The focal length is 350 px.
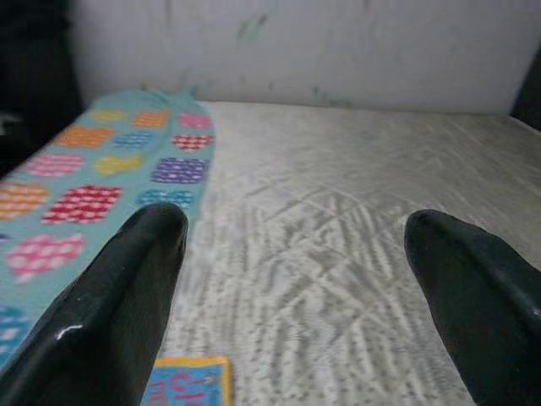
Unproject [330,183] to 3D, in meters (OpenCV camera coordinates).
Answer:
(0.147, -0.048, 0.881)

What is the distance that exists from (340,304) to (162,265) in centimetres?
51.4

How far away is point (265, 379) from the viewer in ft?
1.470

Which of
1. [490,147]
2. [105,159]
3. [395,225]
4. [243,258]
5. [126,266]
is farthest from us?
[490,147]

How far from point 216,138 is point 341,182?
1.408 ft

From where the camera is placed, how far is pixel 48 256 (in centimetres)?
60.8

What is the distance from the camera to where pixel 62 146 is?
94.2cm

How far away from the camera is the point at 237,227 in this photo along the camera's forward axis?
0.713 metres

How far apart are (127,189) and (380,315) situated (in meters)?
0.609

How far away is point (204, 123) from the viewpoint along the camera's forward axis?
3.801 feet

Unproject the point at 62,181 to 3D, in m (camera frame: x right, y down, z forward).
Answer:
(-0.500, -0.051, 0.811)

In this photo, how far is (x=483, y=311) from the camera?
6.7cm

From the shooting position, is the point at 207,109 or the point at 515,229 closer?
the point at 515,229

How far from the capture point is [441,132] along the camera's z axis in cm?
125.2

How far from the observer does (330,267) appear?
62.5cm

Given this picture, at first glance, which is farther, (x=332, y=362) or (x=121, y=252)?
(x=332, y=362)

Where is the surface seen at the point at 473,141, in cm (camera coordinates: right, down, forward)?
(71.0, -21.6, 120.2)

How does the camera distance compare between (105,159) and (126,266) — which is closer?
(126,266)

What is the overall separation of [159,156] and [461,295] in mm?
955

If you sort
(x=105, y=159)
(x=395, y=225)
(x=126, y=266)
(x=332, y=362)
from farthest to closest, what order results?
(x=105, y=159) → (x=395, y=225) → (x=332, y=362) → (x=126, y=266)

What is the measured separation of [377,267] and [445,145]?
729mm

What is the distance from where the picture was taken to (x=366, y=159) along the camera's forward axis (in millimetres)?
1016

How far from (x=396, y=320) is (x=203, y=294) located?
30.9 centimetres
